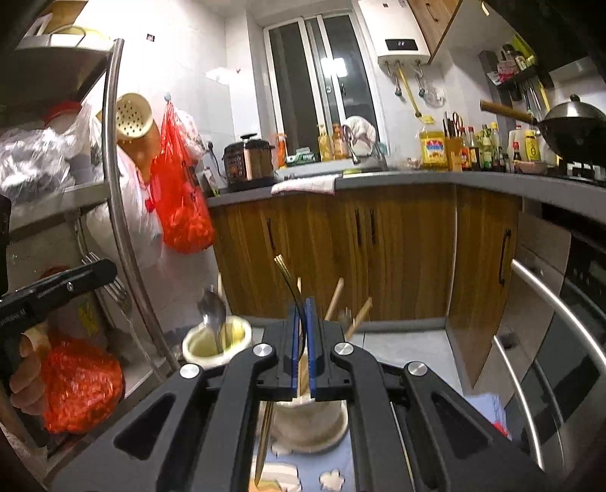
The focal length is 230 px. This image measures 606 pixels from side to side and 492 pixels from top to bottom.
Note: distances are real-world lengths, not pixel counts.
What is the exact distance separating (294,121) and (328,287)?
1.24m

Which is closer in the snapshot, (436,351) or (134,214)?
(134,214)

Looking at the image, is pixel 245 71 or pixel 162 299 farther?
pixel 245 71

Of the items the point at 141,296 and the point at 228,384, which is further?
the point at 141,296

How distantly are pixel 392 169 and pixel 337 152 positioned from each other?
412 millimetres

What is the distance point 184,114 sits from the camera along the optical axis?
2.824ft

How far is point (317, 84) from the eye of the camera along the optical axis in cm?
143.0

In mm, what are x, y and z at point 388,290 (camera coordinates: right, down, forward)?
(412, 195, 1022)

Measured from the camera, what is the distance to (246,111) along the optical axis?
1357mm

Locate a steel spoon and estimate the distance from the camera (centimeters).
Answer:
[212,314], 25.2 centimeters

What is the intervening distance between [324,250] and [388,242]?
291mm

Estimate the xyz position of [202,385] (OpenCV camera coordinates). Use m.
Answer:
(-0.032, 0.045, 0.062)

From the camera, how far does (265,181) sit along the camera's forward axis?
1197 mm

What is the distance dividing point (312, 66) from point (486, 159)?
138.5 cm

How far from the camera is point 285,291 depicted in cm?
118.6

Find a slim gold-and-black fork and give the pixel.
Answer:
[292,288]

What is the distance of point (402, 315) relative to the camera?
3.433 ft

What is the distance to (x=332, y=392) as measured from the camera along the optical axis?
0.214ft

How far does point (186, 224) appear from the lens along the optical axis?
88.5 cm
